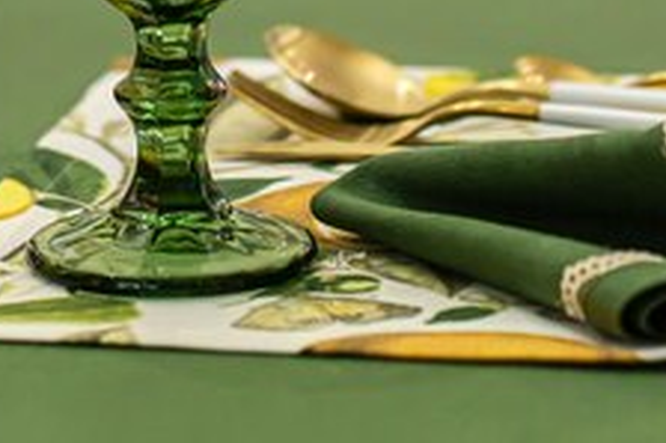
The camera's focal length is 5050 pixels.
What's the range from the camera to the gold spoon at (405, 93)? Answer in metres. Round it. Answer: Its depth is about 1.35 metres.
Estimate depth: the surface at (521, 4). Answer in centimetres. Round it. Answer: About 149 centimetres from the camera.
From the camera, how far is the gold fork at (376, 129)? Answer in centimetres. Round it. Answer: Close to 132 centimetres.
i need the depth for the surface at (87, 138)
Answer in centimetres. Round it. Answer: Its depth is about 133 centimetres.
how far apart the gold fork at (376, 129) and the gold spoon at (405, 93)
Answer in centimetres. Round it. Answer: Somewhere around 3 centimetres.
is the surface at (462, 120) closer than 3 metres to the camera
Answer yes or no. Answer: Yes.
